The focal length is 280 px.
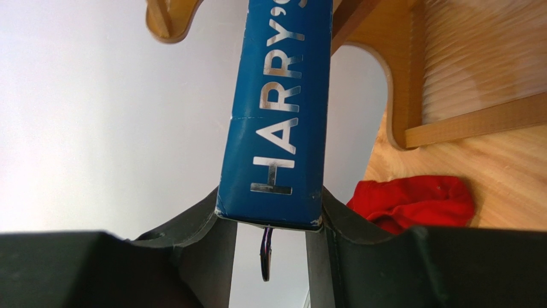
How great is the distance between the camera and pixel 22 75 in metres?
0.384

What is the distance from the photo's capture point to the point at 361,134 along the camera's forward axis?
466mm

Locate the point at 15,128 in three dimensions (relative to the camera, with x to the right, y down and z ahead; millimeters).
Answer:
(-383, -38, 410)

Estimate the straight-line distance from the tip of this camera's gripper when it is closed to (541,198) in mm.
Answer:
194

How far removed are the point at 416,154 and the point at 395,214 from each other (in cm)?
8.0

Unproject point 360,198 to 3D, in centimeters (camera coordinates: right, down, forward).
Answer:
(10.9, 5.4, 33.1)

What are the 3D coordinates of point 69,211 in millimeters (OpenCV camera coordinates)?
(-348, 101, 474)

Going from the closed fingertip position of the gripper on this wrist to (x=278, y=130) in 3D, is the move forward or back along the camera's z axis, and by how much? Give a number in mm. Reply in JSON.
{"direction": "back", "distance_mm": 64}

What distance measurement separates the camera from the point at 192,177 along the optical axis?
475 mm

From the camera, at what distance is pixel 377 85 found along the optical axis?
1.429ft

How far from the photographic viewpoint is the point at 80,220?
0.484 meters

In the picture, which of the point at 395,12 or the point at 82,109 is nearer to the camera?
the point at 395,12

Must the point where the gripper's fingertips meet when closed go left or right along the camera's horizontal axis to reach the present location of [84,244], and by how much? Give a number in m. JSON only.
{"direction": "left", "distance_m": 0.022}

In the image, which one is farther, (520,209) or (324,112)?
(520,209)

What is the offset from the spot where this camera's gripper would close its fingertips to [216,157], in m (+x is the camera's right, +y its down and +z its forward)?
(-0.090, -0.009, 0.316)

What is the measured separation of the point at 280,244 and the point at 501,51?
18.08 inches

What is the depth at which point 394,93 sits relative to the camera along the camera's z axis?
0.309 m

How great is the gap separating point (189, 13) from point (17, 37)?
0.271 m

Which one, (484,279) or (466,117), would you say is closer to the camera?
(484,279)

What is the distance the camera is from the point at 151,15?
0.836 ft

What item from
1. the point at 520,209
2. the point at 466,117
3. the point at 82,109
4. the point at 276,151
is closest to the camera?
the point at 276,151

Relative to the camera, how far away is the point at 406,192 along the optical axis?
0.928 ft

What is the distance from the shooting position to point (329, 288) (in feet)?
0.234

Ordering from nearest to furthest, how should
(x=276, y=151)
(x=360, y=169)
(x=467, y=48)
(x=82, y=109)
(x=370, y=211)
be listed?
(x=276, y=151)
(x=467, y=48)
(x=370, y=211)
(x=82, y=109)
(x=360, y=169)

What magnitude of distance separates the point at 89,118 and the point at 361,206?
16.24 inches

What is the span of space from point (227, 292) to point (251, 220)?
0.161 feet
